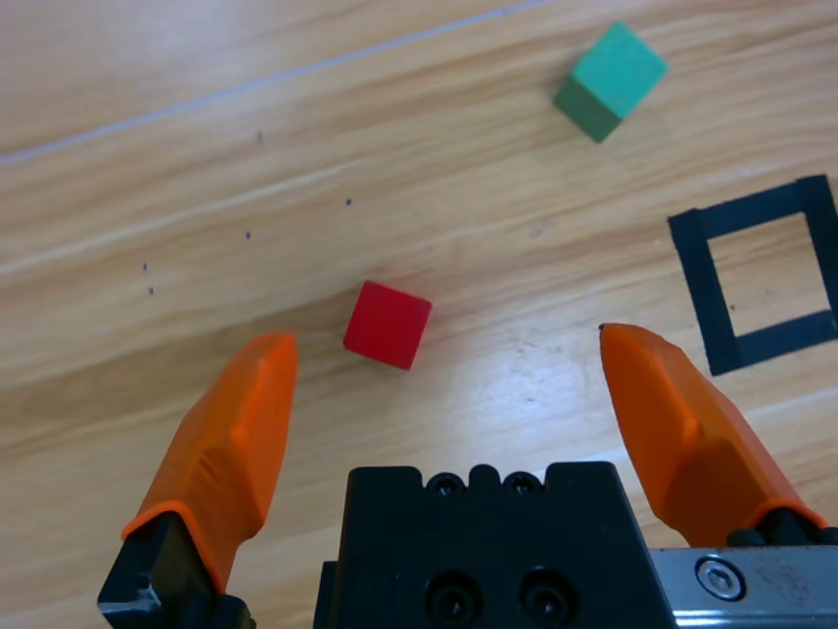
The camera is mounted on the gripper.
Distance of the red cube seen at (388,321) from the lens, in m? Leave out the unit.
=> 0.293
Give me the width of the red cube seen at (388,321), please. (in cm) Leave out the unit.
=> 4.0
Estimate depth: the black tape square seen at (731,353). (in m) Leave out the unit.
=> 0.318
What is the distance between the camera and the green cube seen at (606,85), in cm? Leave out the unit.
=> 28.0
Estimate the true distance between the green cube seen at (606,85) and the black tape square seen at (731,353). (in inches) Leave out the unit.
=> 7.0
